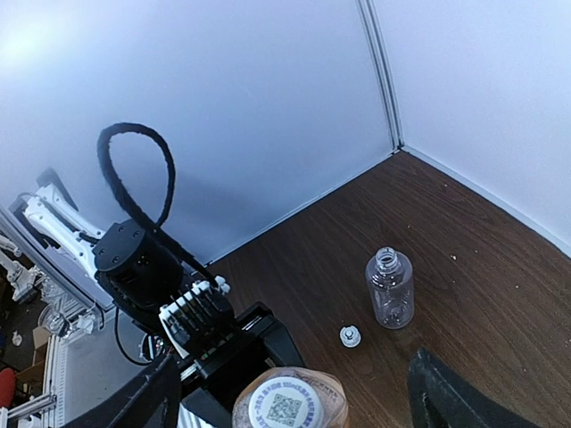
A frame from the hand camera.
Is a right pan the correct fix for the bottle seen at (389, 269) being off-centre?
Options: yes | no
yes
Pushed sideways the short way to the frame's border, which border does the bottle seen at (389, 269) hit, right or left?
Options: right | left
right
